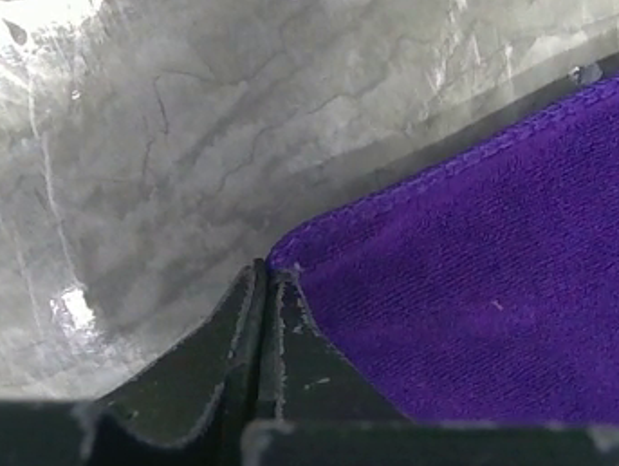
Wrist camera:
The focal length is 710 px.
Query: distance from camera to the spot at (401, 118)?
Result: roughly 15.5 centimetres
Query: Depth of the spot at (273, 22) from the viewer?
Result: roughly 14.2 centimetres
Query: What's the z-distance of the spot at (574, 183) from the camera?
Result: roughly 16.5 centimetres
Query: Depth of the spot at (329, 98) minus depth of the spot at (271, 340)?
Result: roughly 4.6 centimetres
